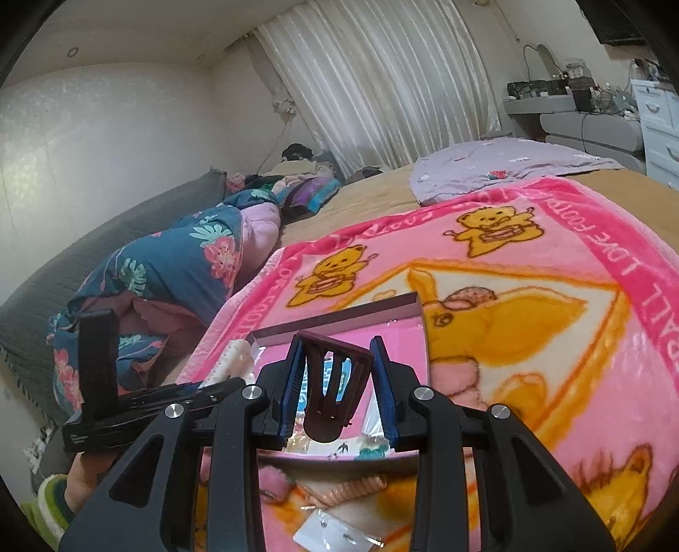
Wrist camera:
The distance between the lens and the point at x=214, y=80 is 220.4 cm.
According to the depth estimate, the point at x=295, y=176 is 208.8 cm from the camera.
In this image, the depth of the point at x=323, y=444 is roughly 23.4 cm.
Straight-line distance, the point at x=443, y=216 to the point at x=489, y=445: 60.9 cm.
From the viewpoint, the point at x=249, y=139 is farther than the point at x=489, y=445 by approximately 253.7 cm.
